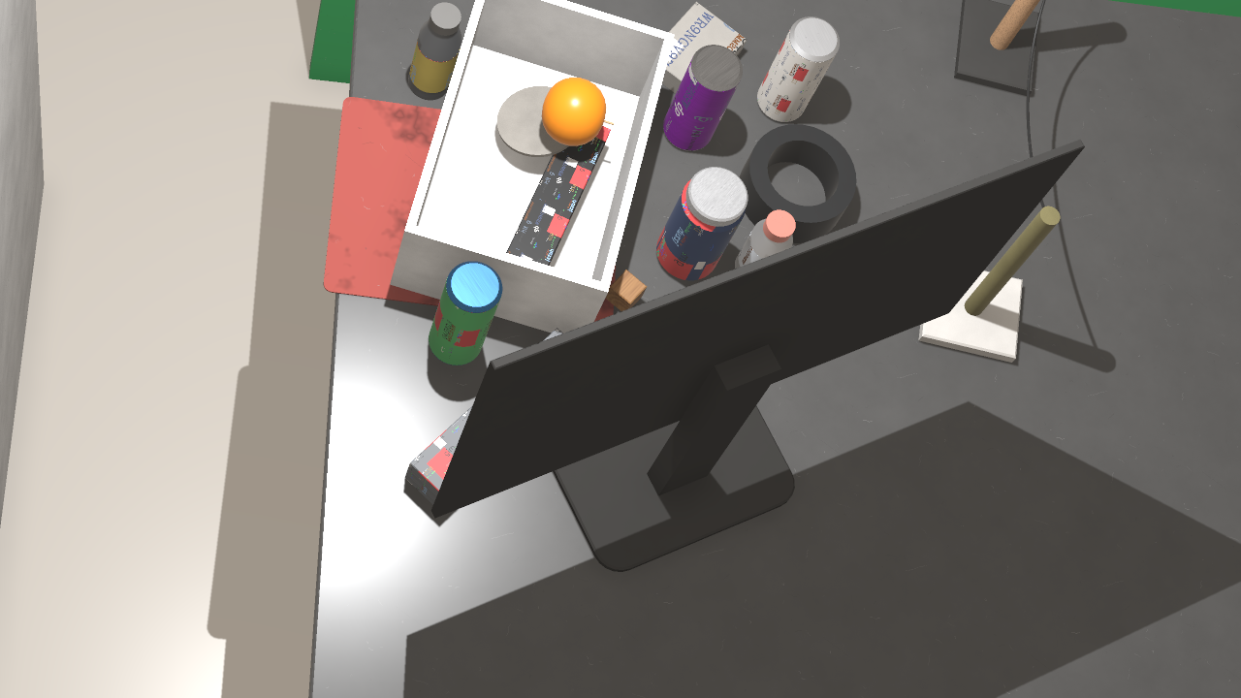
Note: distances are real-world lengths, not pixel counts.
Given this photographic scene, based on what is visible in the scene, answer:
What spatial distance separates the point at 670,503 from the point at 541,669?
0.209 metres

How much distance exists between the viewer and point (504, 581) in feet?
7.052

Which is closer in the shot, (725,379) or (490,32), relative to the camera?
(725,379)

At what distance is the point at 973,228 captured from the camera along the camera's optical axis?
6.440ft

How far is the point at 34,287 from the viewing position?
2965 millimetres

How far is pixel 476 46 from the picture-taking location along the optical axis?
2.370 meters

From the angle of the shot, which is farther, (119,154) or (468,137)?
(119,154)

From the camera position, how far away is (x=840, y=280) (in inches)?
75.49

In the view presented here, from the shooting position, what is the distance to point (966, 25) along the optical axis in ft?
8.194

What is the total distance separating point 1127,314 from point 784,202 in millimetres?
395

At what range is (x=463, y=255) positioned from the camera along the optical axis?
215.5 cm

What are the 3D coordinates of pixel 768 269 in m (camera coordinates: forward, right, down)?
(1.795, 0.116, -0.062)

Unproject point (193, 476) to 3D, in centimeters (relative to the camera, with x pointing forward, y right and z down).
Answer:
(290.8, -54.5, 16.3)

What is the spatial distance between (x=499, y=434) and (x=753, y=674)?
44.4 cm

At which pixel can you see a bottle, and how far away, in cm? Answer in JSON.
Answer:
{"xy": [436, 52], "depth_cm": 225.5}

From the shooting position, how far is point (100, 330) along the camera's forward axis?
9.712 ft

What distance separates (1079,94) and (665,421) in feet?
2.386

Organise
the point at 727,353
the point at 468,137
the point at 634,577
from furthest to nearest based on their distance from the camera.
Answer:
the point at 468,137
the point at 634,577
the point at 727,353
